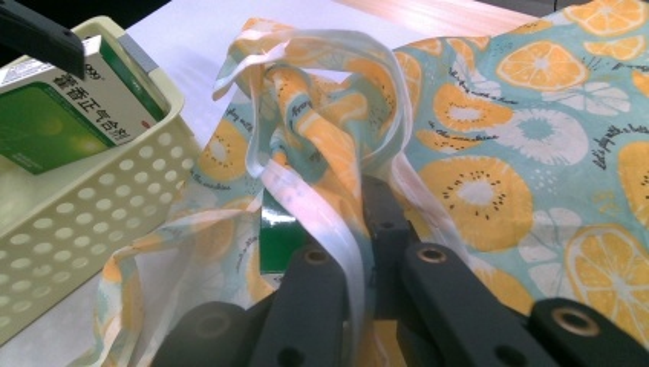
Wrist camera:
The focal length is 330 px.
Which one is closer up, the point at (159, 150) or the point at (501, 346)? Answer in a sentence.
Answer:
Depth-wise, of the point at (159, 150) and the point at (501, 346), the nearer is the point at (501, 346).
Could you figure out which of the point at (238, 182) and the point at (406, 311) is farther away? Answer in a sentence.
Answer:
Of the pair the point at (238, 182) and the point at (406, 311), the one farther out is the point at (238, 182).
What distance separates the point at (65, 199) from the camera? Report lengths in m. A rough figure will do. Answer in a sentence.
Answer:
The distance from the camera to the point at (65, 199) is 0.21 meters.
